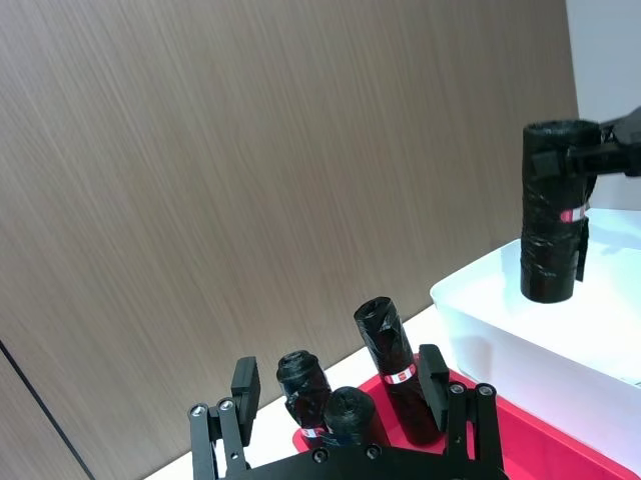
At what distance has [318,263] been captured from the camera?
1.910 ft

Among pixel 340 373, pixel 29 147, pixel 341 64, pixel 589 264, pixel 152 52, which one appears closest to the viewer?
pixel 29 147

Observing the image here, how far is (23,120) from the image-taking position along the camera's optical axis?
0.41m

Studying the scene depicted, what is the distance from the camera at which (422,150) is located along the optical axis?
635 millimetres

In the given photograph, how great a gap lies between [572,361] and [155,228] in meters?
0.45

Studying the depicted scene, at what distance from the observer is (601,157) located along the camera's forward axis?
28.0cm

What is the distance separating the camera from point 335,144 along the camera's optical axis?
1.864 feet

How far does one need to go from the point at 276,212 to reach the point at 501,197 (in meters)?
0.43

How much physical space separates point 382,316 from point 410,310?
0.990 feet

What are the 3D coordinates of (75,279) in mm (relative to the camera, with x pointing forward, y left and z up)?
(450, 284, -50)

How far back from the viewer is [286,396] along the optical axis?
357 mm

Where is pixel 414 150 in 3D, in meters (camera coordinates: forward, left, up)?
(0.628, -0.146, 0.136)

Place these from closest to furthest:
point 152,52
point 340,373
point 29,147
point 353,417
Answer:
point 353,417 < point 29,147 < point 152,52 < point 340,373

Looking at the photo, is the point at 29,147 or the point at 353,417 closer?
the point at 353,417

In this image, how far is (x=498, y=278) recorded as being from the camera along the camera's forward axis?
0.55 meters

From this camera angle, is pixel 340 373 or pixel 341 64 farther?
pixel 340 373

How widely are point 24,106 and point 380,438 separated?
1.548 ft

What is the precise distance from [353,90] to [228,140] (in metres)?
0.20

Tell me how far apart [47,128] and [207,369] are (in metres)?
0.35

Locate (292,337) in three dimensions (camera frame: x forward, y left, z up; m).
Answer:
(0.579, 0.044, -0.149)

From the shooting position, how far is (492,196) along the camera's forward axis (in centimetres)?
71.5

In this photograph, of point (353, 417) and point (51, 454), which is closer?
point (353, 417)

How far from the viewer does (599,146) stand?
285 millimetres
